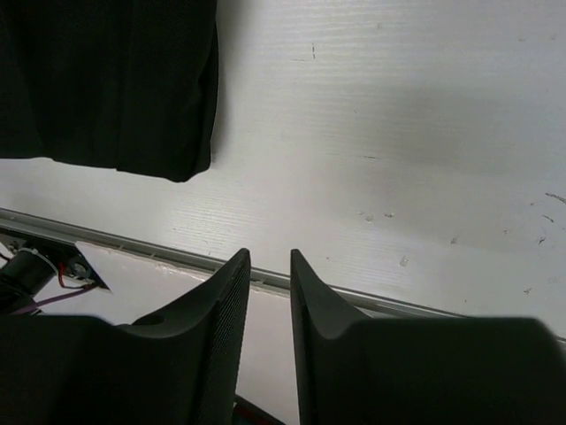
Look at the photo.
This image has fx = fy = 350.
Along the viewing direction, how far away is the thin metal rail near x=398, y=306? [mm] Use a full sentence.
The thin metal rail near x=398, y=306 has a depth from the camera of 335 mm.
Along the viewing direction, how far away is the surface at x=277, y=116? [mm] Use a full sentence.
The surface at x=277, y=116 has a depth from the camera of 233 mm.
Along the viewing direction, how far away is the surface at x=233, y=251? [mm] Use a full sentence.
The surface at x=233, y=251 has a depth from the camera of 365 mm.
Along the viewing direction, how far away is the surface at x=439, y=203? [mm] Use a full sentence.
The surface at x=439, y=203 has a depth from the camera of 237 mm.
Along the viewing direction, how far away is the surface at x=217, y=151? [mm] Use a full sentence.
The surface at x=217, y=151 has a depth from the camera of 274 mm.
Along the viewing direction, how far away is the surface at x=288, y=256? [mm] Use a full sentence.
The surface at x=288, y=256 has a depth from the camera of 338 mm.
